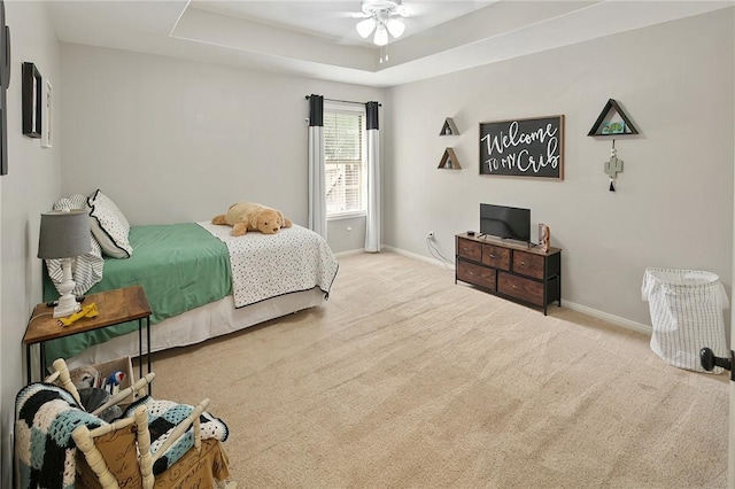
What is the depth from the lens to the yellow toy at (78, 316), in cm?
206.8
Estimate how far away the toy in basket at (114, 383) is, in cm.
210.7
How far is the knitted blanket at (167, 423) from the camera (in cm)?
146.2
